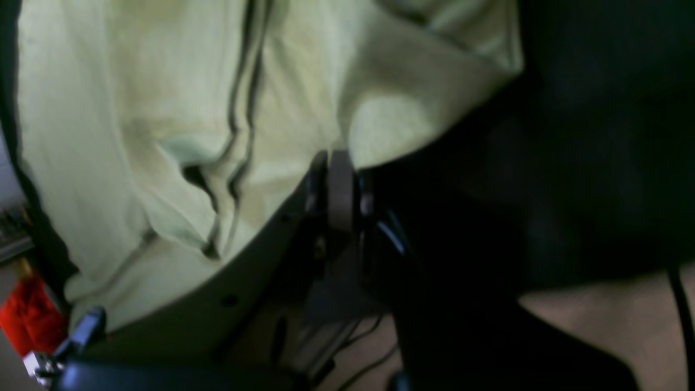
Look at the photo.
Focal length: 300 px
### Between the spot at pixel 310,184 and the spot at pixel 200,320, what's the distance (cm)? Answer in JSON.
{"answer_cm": 5.3}

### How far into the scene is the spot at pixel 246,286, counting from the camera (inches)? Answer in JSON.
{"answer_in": 2.4}

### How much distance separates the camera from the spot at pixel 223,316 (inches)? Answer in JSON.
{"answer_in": 2.1}

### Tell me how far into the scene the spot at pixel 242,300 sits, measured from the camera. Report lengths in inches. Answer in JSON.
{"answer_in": 2.2}

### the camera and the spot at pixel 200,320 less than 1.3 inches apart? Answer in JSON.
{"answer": false}

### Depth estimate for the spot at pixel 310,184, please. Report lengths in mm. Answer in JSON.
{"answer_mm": 96}

